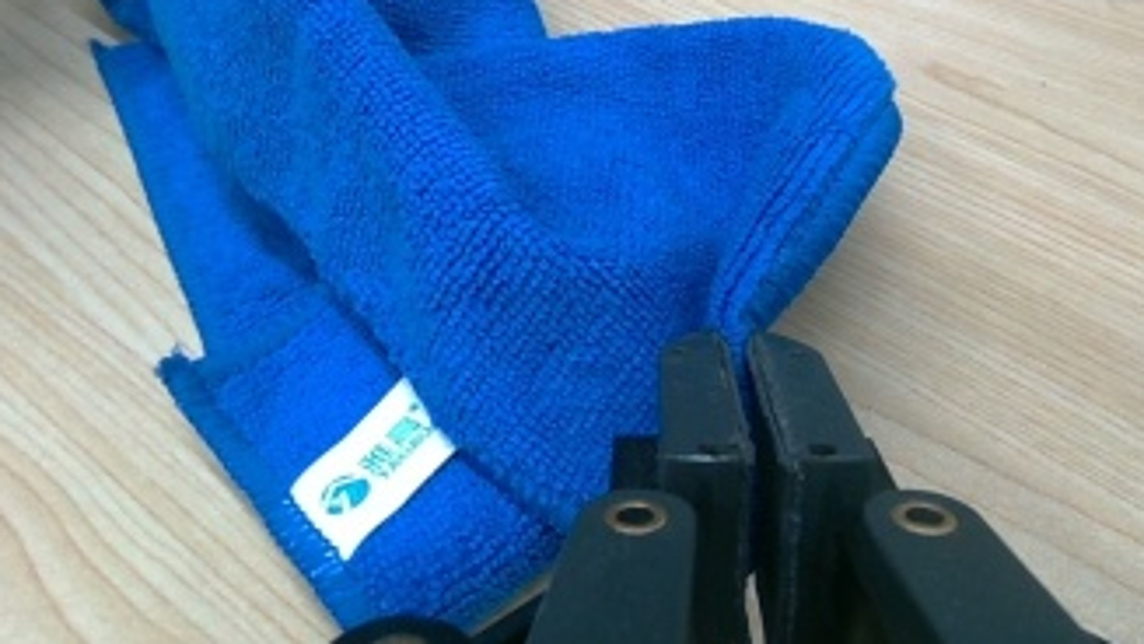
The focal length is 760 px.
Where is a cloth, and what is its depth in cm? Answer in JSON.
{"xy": [449, 225], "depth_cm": 12.4}
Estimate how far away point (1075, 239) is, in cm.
16.7
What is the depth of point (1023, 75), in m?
0.199
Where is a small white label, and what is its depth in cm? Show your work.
Pixel: (369, 463)
Endpoints: (315, 526), (428, 417)
Apparent size = √((428 - 315)² + (526 - 417)²) = 157 px
Real size ≈ 2.8 cm
Distance = focal length × real size / apparent size = 760 × 2.8 / 157 = 13.6 cm
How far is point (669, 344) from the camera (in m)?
0.106
